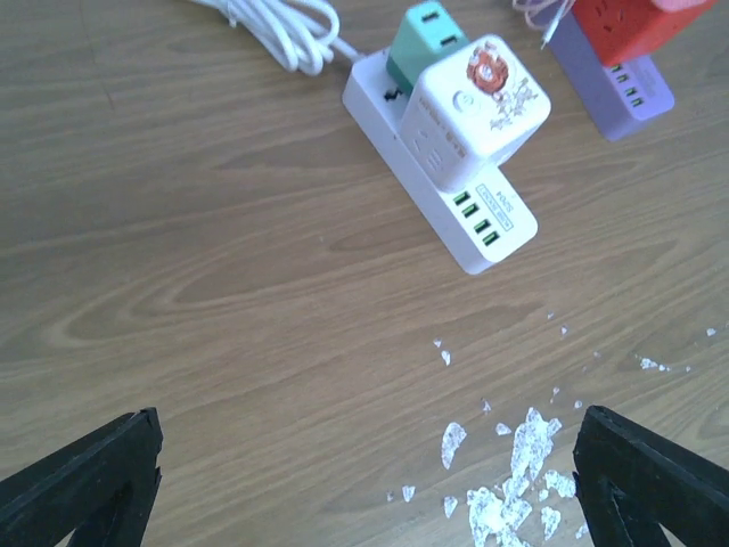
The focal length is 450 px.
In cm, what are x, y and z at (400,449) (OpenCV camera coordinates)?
(2.2, 10.3, 26.7)

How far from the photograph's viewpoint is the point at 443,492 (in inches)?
10.49

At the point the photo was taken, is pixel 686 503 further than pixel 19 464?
No

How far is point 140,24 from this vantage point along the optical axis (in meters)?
0.295

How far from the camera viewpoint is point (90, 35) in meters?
0.285

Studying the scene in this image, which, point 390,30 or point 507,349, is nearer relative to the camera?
point 507,349

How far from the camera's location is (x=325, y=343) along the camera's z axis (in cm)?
27.2

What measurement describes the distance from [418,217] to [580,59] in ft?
0.629

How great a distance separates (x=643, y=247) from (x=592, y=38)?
0.536ft

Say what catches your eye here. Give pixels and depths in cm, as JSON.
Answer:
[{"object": "small green plug", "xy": [425, 40], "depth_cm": 24.8}, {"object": "white cube adapter", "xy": [475, 111], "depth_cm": 22.6}]

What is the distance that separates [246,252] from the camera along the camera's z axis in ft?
0.901

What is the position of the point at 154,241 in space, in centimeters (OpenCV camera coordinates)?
(-12.4, -2.2, 26.4)

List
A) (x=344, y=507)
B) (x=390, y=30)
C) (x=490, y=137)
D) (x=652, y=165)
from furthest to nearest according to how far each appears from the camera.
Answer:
(x=652, y=165)
(x=390, y=30)
(x=344, y=507)
(x=490, y=137)

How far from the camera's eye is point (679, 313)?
335mm

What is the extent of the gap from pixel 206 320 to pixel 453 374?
15.6cm

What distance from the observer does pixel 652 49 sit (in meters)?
0.338

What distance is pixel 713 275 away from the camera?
352 millimetres
